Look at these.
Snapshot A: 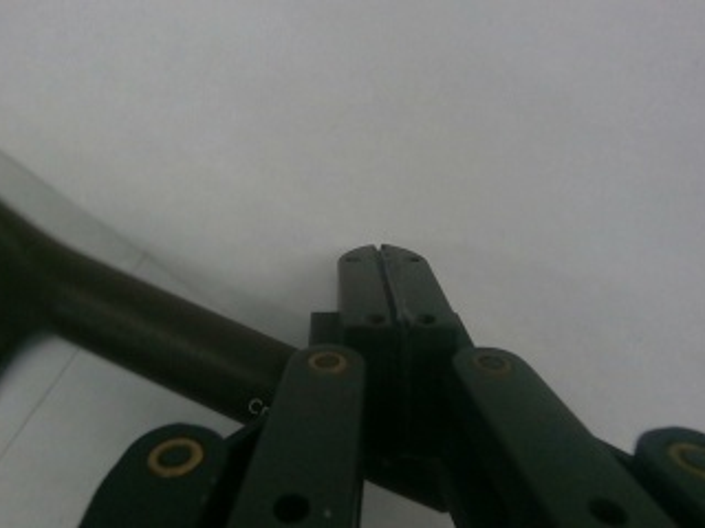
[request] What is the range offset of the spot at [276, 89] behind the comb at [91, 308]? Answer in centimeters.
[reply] 3.0 cm
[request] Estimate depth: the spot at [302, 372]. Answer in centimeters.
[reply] 6.8 cm
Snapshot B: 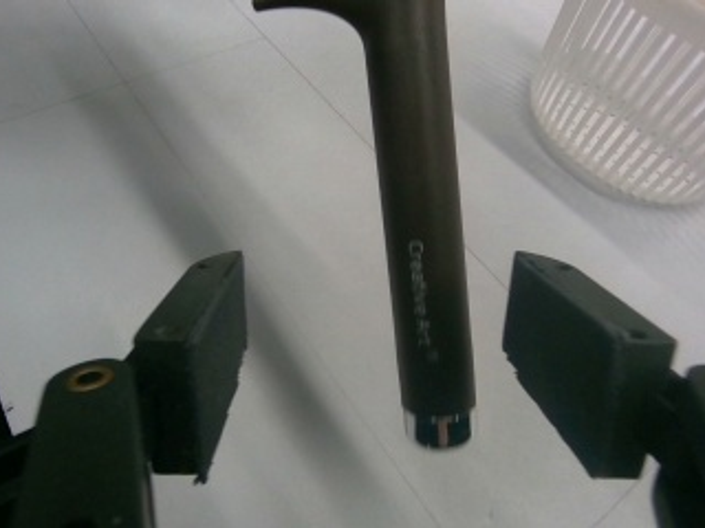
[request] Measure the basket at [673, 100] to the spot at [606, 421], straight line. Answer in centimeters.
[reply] 19.9 cm
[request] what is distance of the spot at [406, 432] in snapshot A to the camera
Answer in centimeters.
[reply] 7.8 cm
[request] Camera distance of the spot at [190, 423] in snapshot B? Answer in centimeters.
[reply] 7.2 cm
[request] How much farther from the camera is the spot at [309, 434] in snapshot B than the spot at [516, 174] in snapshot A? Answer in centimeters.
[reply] 6.5 cm
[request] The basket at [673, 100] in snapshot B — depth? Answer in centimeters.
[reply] 21.4 cm
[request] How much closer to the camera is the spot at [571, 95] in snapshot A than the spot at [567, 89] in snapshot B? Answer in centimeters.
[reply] 14.0 cm
